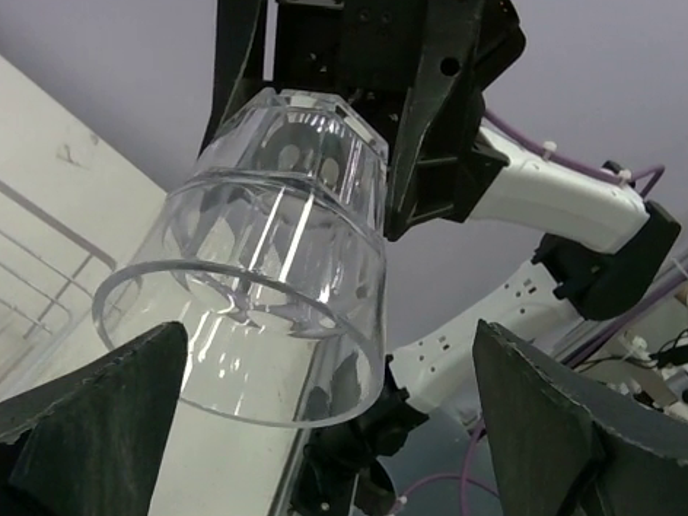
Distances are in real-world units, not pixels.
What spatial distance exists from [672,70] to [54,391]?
850 millimetres

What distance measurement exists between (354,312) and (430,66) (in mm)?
129

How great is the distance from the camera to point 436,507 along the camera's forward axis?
2.498 feet

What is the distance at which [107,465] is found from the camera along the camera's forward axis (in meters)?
0.10

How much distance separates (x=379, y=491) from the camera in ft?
2.19

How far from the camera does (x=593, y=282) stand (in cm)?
52.0

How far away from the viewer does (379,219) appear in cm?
17.5

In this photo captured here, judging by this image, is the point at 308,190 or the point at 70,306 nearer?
the point at 308,190

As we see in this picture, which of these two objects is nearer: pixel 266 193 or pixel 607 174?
pixel 266 193

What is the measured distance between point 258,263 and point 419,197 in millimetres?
131

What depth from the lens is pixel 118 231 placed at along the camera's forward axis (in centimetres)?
72.2

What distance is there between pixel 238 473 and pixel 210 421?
0.203 ft

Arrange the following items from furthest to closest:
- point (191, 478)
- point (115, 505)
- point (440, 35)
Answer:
1. point (191, 478)
2. point (440, 35)
3. point (115, 505)

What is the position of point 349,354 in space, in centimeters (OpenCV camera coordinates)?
(0.2, 3.0, 17.5)

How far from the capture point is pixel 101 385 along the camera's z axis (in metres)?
0.10

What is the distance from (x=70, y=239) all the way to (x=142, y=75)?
31.5 centimetres

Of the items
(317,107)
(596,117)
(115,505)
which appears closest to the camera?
(115,505)

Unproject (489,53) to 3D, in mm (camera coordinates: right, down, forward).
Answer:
(85, -121, 333)

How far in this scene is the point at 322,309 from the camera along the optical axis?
13.6cm

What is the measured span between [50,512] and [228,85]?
182 millimetres

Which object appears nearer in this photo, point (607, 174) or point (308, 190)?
point (308, 190)

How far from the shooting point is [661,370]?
3.514 ft

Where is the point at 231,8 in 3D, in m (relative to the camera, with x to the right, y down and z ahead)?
(-0.049, -0.107, 0.245)
